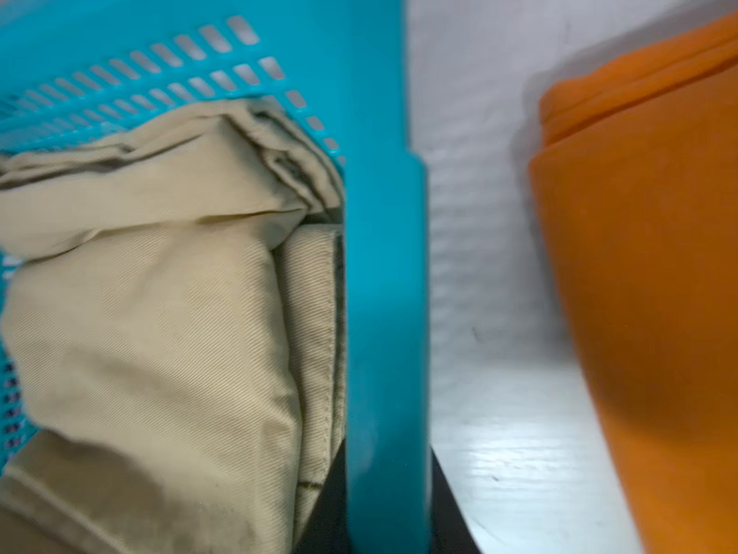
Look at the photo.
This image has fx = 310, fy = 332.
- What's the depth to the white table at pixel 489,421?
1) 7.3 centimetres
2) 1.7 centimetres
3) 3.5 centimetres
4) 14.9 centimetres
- 4
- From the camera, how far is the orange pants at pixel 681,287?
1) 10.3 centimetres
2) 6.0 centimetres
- 1
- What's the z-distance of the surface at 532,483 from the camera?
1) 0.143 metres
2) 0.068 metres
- 1
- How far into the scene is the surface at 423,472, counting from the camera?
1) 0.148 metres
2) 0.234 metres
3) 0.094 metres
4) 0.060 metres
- 4
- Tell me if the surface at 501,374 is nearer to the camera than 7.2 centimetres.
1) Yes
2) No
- 2
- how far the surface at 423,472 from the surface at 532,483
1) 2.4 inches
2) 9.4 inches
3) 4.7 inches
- 3
